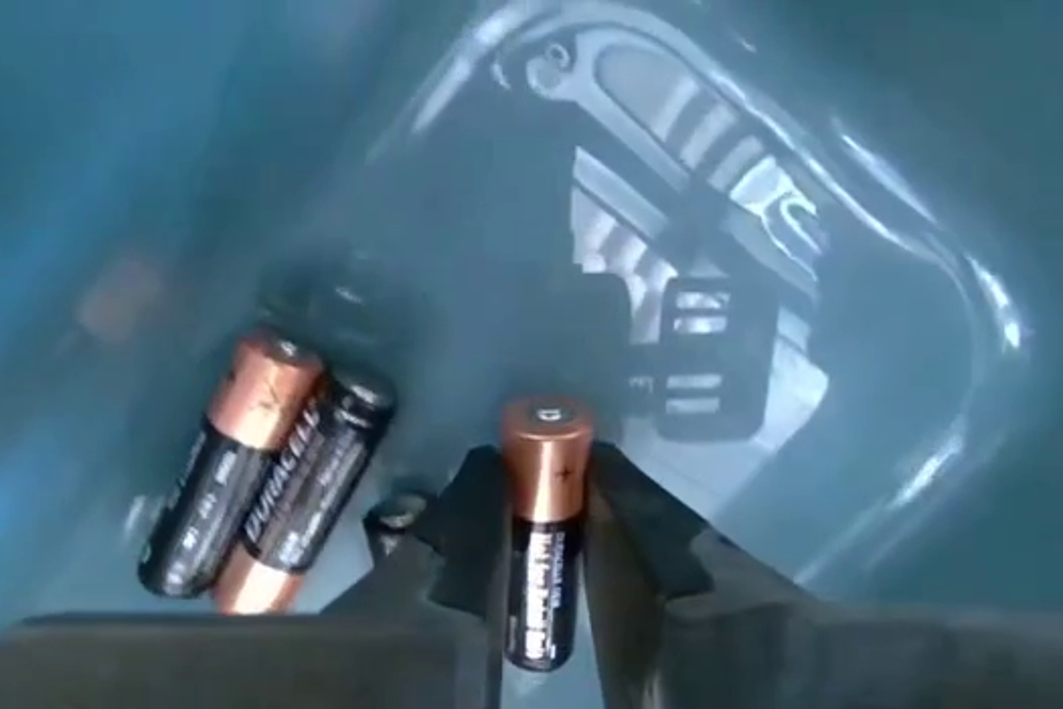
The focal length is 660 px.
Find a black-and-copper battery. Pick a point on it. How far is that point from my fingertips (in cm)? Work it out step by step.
Where the fingertips would meet: at (526, 484), depth: about 10.9 cm
Black-and-copper battery: at (266, 387), depth: about 10.0 cm
Ahead = object depth - fingertip depth = 10.0 - 10.9 = -0.9 cm
Right of the fingertips: about -4.1 cm
Down from the fingertips: about -1.6 cm
Distance = sqrt(ahead^2 + right^2 + down^2) = sqrt((-0.9)^2 + (-4.1)^2 + (-1.6)^2) = 4.5 cm
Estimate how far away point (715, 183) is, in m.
0.103
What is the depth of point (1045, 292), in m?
0.098
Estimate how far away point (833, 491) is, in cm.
11.6
